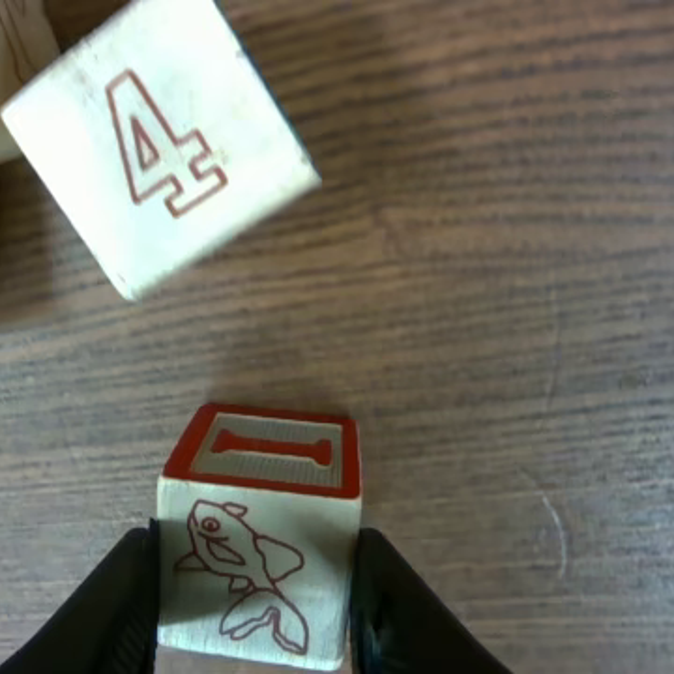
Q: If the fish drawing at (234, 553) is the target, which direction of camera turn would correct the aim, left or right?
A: left
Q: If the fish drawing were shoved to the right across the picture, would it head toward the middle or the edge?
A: the middle
